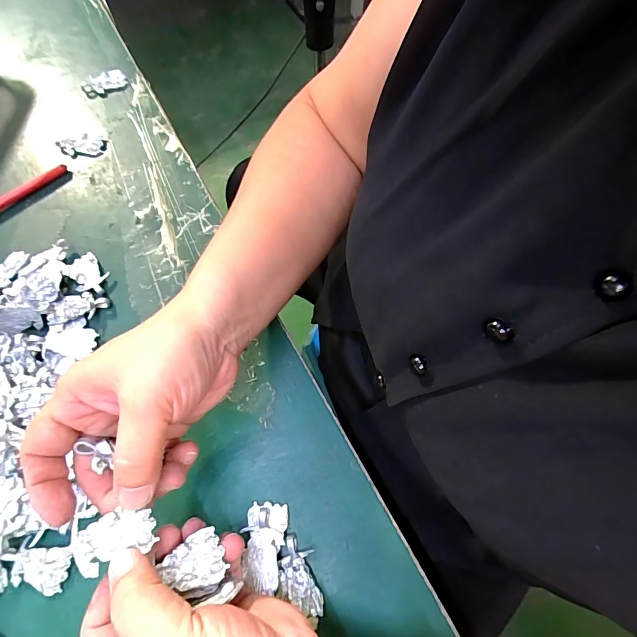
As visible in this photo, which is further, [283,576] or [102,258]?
[102,258]

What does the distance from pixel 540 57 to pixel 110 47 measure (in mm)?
454

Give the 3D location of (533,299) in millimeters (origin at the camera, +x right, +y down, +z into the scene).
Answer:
(82, -7, 150)

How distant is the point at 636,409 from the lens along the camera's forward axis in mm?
132

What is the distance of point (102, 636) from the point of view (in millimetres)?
169

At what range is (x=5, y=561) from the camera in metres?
0.238

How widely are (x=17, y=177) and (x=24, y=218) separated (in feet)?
0.175

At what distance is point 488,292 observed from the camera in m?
0.157

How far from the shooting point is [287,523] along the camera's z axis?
243 millimetres

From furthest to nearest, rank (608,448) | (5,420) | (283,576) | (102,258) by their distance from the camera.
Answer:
(102,258), (5,420), (283,576), (608,448)

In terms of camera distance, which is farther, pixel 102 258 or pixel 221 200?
pixel 221 200

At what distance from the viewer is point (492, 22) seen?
15.5 centimetres

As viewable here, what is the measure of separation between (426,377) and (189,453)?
0.134m

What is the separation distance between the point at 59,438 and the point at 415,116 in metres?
0.236

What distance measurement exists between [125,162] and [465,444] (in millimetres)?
369

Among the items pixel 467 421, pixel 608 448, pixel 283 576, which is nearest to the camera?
pixel 608 448

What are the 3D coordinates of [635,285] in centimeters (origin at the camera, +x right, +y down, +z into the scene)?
(11.2, -1.2, 14.0)

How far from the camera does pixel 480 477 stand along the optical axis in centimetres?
18.2

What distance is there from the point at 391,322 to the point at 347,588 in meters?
0.159

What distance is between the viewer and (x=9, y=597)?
0.234 meters

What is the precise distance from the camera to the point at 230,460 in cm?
26.2

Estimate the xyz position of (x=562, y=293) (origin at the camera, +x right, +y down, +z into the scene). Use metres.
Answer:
(0.091, -0.009, 0.147)

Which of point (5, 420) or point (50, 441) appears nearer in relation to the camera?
point (50, 441)
